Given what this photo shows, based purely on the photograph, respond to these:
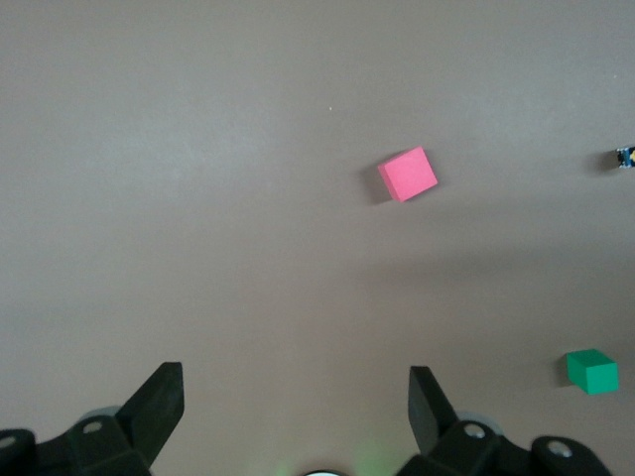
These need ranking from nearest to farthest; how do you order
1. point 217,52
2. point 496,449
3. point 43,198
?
1. point 496,449
2. point 217,52
3. point 43,198

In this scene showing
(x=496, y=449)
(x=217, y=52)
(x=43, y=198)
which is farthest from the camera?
(x=43, y=198)

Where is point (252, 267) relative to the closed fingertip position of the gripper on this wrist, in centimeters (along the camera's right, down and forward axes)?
(-10.1, -2.1, 46.6)

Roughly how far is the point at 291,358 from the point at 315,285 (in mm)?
137

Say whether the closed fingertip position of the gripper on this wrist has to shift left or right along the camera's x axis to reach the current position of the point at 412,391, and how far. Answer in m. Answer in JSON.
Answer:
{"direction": "right", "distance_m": 0.046}

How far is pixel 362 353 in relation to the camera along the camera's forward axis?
65.8 cm

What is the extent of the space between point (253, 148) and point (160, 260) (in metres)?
0.238

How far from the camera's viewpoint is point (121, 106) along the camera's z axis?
0.583 metres

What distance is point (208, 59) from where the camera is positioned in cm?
57.1

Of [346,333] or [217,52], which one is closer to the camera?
[217,52]

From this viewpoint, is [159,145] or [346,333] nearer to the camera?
[159,145]

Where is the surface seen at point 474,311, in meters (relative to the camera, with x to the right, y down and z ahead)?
(0.260, 0.117, 0.645)

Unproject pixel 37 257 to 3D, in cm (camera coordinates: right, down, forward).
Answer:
(-46.5, 2.5, 62.5)

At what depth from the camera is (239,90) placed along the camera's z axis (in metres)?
0.580

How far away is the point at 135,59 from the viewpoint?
1.872ft

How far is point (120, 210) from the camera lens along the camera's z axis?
0.612 metres

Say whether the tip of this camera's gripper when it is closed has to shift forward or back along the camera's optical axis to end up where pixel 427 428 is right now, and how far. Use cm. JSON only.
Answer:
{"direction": "back", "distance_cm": 3.8}

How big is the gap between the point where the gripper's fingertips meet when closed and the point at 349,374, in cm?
53.2

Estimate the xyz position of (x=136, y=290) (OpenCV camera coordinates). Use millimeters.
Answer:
(-306, 80, 636)

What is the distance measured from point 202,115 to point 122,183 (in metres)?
0.169

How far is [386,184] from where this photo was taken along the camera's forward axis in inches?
23.66

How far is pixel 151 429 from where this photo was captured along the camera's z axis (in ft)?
0.405

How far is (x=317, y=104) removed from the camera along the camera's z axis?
0.584 m

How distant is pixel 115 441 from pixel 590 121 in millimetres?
721

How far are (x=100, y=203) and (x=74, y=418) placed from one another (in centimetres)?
39.3

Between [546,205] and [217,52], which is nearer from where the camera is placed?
[217,52]

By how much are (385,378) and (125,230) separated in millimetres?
501
